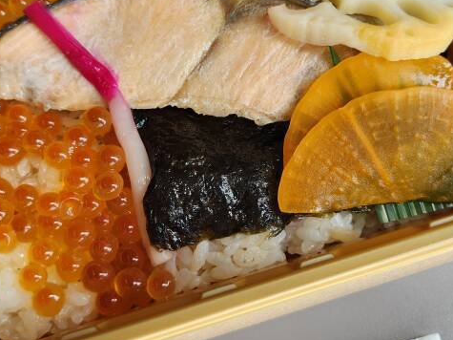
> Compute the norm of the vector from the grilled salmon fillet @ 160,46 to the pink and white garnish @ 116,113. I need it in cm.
2.1 cm.
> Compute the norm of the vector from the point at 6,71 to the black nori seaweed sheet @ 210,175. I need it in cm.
5.9 cm.
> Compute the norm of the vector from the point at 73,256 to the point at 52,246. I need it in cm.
0.6 cm.
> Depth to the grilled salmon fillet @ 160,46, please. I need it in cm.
20.3 cm.
